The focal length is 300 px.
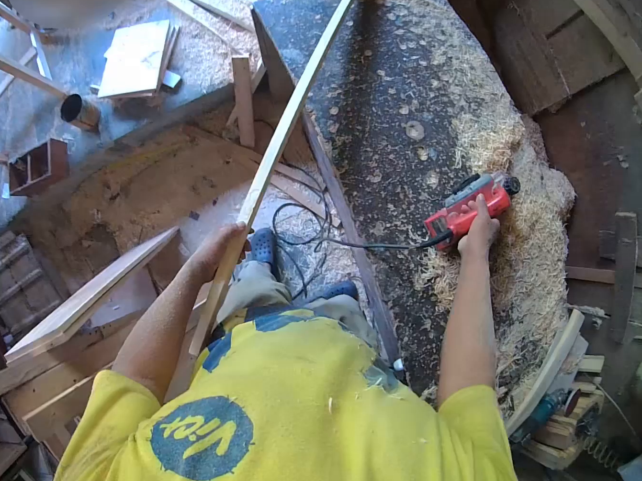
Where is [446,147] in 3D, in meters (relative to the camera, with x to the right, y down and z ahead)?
(0.316, -0.224, 0.654)

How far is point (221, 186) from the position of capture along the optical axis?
133.4 cm

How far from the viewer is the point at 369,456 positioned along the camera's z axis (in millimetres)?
174

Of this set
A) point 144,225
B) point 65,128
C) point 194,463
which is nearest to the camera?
point 194,463

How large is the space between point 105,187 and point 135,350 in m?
1.31

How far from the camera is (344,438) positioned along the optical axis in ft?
0.62

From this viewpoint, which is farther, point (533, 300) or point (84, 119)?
point (84, 119)

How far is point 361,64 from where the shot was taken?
0.65 metres

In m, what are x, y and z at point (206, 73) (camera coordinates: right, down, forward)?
(-0.440, -0.675, 0.976)

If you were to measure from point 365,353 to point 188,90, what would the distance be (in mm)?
1126

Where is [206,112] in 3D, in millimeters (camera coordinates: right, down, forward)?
(-513, -596, 1187)

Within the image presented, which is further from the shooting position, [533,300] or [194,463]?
[533,300]

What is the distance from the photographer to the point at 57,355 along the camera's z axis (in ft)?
1.27

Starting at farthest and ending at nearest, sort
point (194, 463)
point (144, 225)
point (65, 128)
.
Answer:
1. point (144, 225)
2. point (65, 128)
3. point (194, 463)

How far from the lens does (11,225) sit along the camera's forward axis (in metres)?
0.93

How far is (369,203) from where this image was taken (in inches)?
25.57

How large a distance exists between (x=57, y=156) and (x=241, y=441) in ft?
4.68

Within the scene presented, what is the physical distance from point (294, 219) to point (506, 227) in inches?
36.66

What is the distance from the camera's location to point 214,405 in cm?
18.7

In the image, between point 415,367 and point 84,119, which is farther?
point 84,119

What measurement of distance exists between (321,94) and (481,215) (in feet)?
1.46

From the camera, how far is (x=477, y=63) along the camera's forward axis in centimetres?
66.4

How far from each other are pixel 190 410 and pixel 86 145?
4.361 feet
